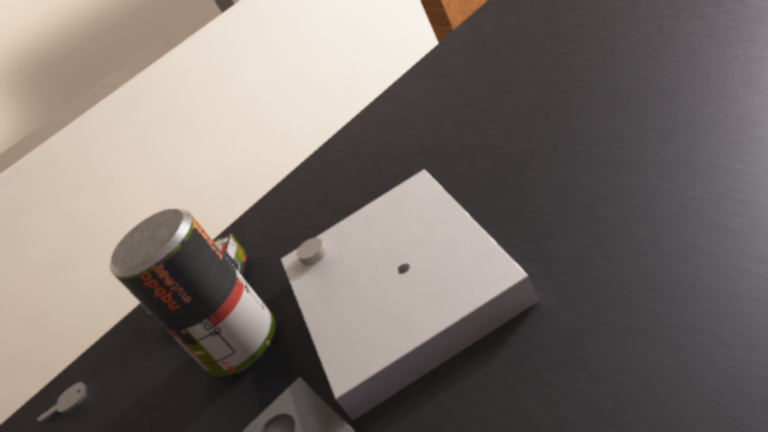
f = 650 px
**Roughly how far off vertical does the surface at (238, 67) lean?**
0 deg

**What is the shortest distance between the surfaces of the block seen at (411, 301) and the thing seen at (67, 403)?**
20.7 cm

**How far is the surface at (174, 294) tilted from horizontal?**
90 deg

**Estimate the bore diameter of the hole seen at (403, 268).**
1.0 cm

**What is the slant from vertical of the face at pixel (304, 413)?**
90 deg

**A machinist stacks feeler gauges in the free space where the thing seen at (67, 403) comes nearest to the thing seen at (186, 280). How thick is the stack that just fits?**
12.5 cm

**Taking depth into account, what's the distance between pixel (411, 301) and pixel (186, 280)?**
15.3 cm

